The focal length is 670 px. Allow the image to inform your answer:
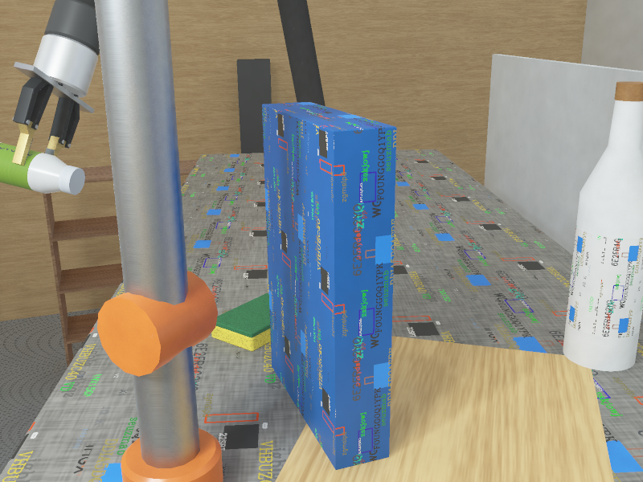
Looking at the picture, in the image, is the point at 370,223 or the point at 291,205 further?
the point at 291,205

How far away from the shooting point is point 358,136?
48.6 cm

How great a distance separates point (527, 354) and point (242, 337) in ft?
1.072

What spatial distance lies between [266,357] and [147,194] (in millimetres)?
358

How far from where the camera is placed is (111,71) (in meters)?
0.427

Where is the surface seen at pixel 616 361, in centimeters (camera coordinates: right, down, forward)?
(31.6, 12.9, 71.8)

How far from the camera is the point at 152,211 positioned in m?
0.454

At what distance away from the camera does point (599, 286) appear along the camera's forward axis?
69.9 centimetres

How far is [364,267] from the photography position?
1.701 feet

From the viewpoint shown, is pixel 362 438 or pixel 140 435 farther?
pixel 362 438

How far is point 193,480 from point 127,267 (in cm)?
17.2

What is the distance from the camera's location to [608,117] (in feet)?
4.202

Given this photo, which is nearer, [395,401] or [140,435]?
[140,435]

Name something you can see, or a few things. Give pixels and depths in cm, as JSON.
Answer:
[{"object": "bottle", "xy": [39, 172], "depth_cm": 71.9}, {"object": "box", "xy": [332, 271], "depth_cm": 51.5}]

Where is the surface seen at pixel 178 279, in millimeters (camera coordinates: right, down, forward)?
(-103, 27, 479)

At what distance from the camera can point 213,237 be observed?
120.3 cm

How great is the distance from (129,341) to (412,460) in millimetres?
265

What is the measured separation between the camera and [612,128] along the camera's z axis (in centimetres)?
67.8
